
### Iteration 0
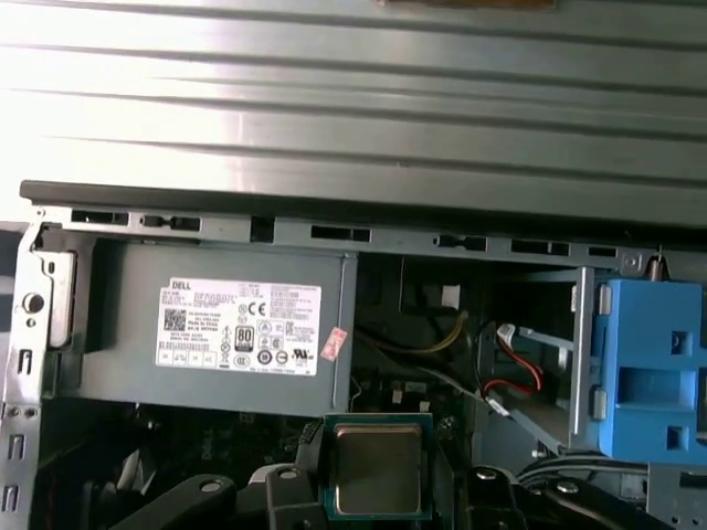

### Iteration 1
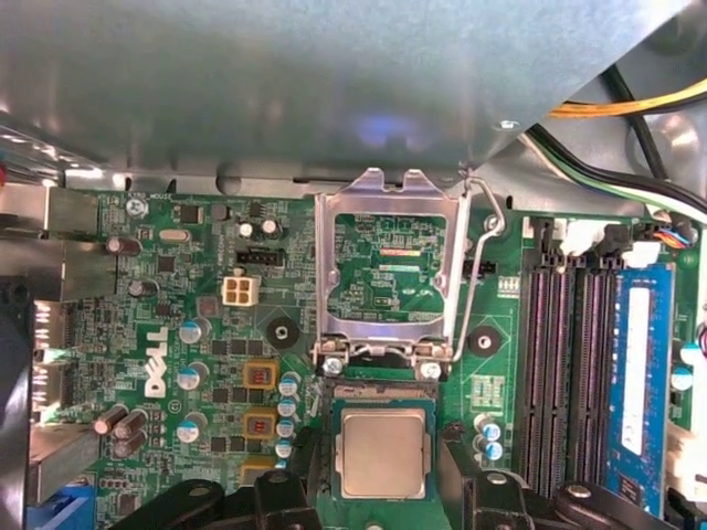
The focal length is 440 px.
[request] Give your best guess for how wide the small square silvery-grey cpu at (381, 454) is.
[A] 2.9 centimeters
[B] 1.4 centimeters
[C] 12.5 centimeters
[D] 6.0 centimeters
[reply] A
